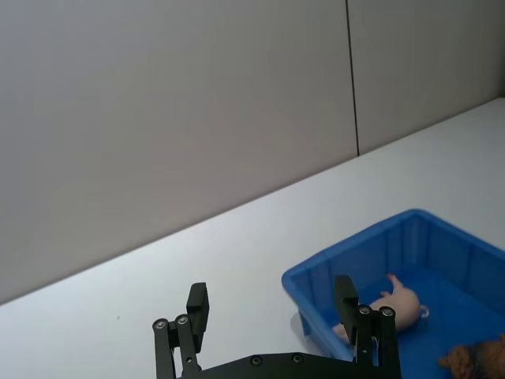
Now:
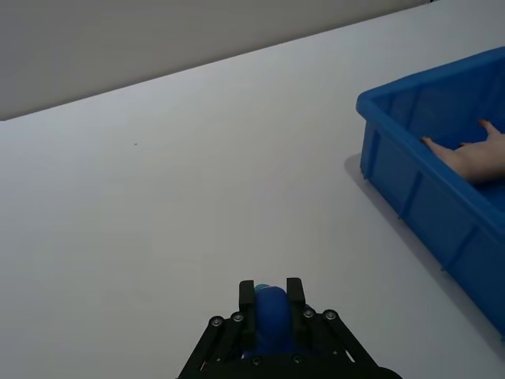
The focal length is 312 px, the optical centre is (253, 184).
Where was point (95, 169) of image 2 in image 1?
[82, 347]
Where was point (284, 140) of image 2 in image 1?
[243, 301]
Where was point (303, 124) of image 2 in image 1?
[258, 283]
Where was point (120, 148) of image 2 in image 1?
[106, 322]
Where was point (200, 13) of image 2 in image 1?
[174, 194]
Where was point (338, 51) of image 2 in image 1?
[289, 207]
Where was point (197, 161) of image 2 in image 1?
hidden
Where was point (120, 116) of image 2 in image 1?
[108, 289]
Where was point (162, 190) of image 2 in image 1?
[139, 364]
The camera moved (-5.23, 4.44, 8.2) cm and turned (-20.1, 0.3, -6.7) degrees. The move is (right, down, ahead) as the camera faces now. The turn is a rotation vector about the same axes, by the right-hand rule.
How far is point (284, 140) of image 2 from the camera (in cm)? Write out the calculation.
Match in image 1: (243, 301)
Lens distortion: small
Corrected for the turn = (243, 301) rotated by (20.1, -0.3, 6.7) degrees = (235, 185)
Shift in x = 235 − 284 = -49 px
Pixels from centre = 235 − 253 = -18 px
Depth = (focal length × move right − pixels from centre × move ahead) ÷ shift = (312 × (-5.23) − (-18) × 8.2) ÷ (-49) = (-1631.76 − (-147.6)) ÷ (-49) = -1484.16 ÷ (-49) = 30.3 cm
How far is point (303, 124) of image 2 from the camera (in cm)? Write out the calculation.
Match in image 1: (258, 283)
Lens distortion: small
Corrected for the turn = (258, 283) rotated by (20.1, -0.3, 6.7) degrees = (251, 170)
Shift in x = 251 − 303 = -52 px
Pixels from centre = 251 − 253 = -2 px
Depth = (focal length × move right − pixels from centre × move ahead) ÷ shift = (312 × (-5.23) − (-2) × 8.2) ÷ (-52) = (-1631.76 − (-16.4)) ÷ (-52) = -1615.36 ÷ (-52) = 31.1 cm
